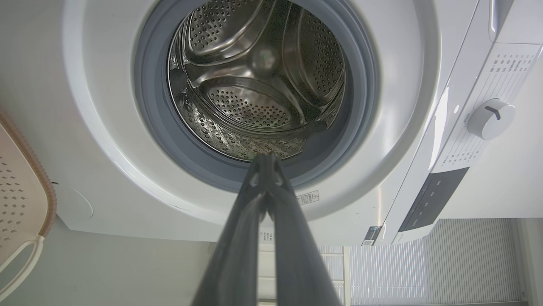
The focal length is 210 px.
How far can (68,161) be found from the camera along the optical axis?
1.154ft

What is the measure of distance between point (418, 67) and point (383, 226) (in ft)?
0.98

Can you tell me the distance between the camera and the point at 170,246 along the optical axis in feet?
3.15

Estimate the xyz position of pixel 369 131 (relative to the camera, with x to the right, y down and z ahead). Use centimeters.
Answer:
(15.1, -2.4, 31.6)

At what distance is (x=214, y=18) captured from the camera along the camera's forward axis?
574mm

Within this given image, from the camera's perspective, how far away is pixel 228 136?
694 mm

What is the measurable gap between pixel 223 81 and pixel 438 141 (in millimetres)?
574

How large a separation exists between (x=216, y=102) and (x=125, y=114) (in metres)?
0.40

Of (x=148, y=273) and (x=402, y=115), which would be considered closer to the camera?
(x=402, y=115)

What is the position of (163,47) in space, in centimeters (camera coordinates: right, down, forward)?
(-14.3, -13.4, 27.6)

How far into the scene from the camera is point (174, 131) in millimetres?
360

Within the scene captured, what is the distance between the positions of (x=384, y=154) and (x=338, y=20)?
0.21 m

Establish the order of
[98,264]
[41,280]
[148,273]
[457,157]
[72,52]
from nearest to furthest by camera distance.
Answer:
[72,52] < [457,157] < [41,280] < [98,264] < [148,273]

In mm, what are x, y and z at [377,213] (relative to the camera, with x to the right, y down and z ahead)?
(202, 123, 387)

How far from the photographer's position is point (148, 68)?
282mm

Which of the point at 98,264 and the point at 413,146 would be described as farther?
the point at 98,264

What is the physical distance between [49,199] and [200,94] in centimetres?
46.3

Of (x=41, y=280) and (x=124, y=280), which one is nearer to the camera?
(x=41, y=280)

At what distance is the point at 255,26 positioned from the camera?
573 mm

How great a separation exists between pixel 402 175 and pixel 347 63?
0.686 feet

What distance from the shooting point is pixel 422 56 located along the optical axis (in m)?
0.25

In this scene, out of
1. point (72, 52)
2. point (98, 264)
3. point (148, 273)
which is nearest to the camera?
point (72, 52)

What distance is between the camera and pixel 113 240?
2.112 feet
